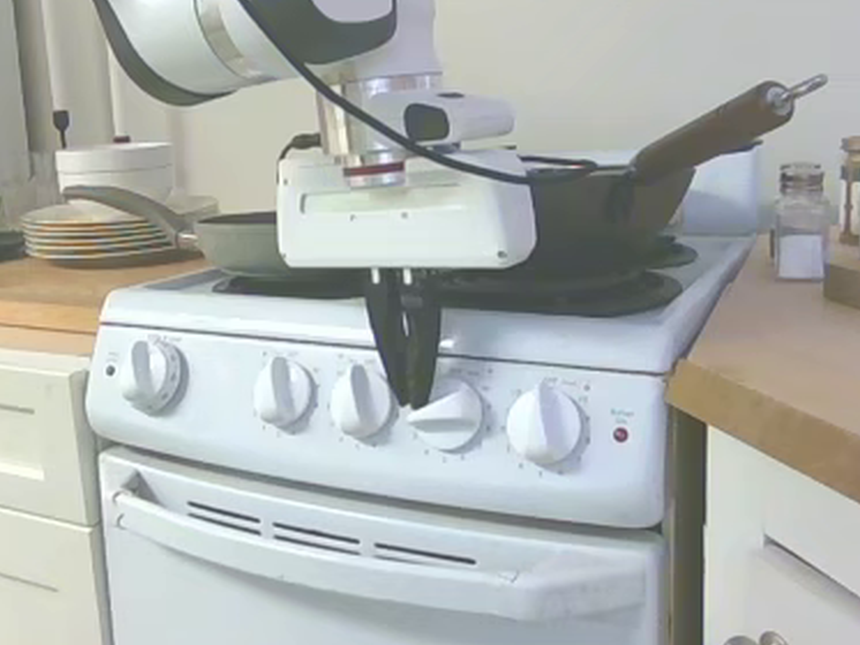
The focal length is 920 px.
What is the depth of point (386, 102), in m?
0.571
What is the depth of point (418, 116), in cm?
56.1
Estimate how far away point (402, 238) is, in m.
0.602
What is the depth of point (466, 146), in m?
0.561
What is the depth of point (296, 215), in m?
0.660
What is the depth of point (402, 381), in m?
0.630
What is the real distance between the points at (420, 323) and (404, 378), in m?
0.045
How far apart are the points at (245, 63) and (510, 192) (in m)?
0.176
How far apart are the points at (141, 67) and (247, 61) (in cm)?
8.9
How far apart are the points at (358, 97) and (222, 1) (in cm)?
11.1
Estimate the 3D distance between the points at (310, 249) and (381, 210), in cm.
7.4
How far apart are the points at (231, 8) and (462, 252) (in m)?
0.202
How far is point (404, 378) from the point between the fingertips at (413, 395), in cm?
1.5
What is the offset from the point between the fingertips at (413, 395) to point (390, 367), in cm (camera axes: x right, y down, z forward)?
-1.6, -2.0, -0.4
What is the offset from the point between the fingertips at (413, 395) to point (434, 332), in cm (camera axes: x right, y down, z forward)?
1.4, -4.4, -0.8
